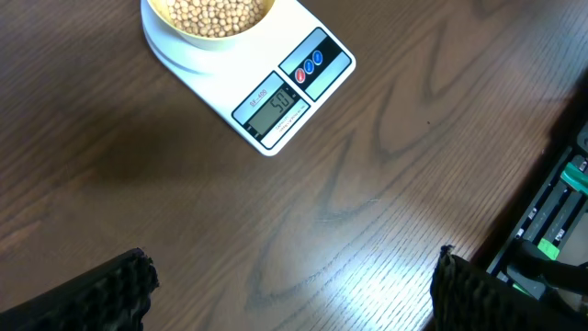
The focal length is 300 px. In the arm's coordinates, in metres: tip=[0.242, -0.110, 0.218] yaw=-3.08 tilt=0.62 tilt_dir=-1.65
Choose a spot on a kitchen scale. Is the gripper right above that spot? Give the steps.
Kitchen scale: at (316, 33)
Where the gripper would land: (274, 231)
Gap right in the image: about 0.041 m
Gap up in the image: about 0.216 m
Image right, in the arm's axes = (cos(yaw), sin(yaw)) = (cos(-3.08), sin(-3.08)) = (-0.998, -0.062)
Image up, in the arm's axes = (-sin(yaw), cos(yaw)) = (0.062, -0.998)
Move = gap right * image right + gap up * image up = 0.041 * (-0.998, -0.062) + 0.216 * (0.062, -0.998) = (-0.028, -0.218) m
New position = tip + move = (0.242, -0.110) + (-0.028, -0.218) = (0.214, -0.328) m
Distance to move = sqrt((-0.028)^2 + (-0.218)^2) = 0.220 m
Lined up (within 0.02 m)? 0.220 >= 0.02, so no
